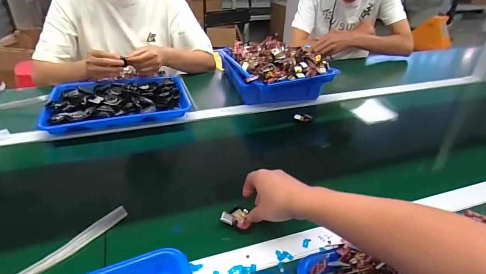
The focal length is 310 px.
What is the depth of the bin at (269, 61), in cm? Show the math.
Edge pixels: (228, 79), (339, 70)
True size ≈ 31.4 cm
Size in the image = sqrt((339 - 228)^2 + (79 - 70)^2) = 111 px
Distance = focal length * true size / size in the image = 310 * 31.4 / 111 = 87.7 cm
